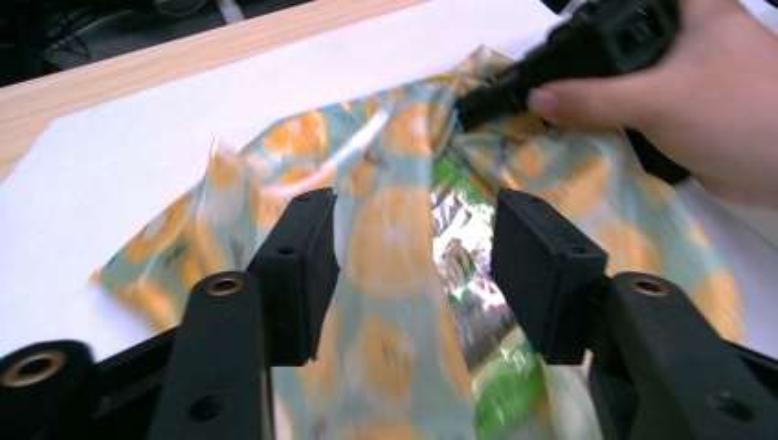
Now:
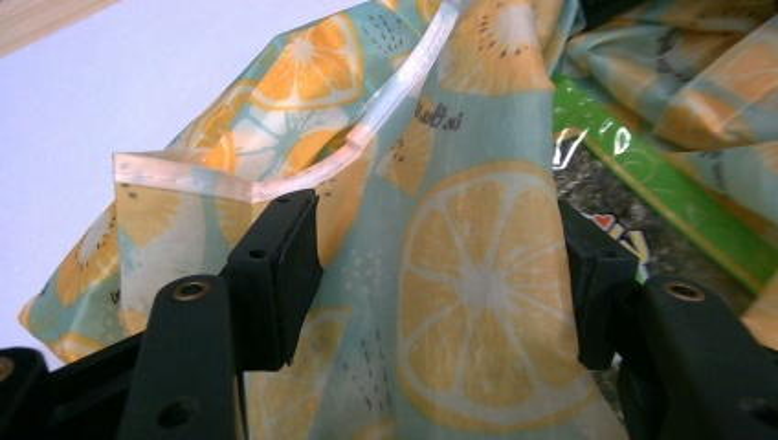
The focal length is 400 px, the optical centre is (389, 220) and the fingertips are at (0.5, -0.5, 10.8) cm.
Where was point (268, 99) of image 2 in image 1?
[273, 145]
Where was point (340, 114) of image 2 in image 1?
[312, 163]
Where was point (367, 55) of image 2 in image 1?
[331, 135]
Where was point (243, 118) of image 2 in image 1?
[256, 151]
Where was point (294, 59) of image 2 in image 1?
[290, 130]
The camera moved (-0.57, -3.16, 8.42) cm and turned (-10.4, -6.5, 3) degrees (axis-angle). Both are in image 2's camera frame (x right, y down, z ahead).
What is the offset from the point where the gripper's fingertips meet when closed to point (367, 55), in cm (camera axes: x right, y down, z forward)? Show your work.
In image 1: (331, 135)
Lens distortion: small
With the camera's turn undone = (331, 135) rotated by (10.4, 6.5, -3) degrees = (368, 59)
Parallax in y = 59 − 55 = 4 px, too small to triangulate
Depth by eye ≈ 14.0 cm
Right of the camera = (x − centre x) × depth / focal length = (367 − 389) × 14.0 / 400 = -0.8 cm
Down from the camera = (y − centre y) × depth / focal length = (55 − 220) × 14.0 / 400 = -5.8 cm
From the fingertips = (right, down, depth) − fingertips = (-0.8, -5.8, 14.0) − (0.5, -0.5, 10.8) = (-1.3, -5.3, 3.2) cm
Is that point where the fingertips would close? no
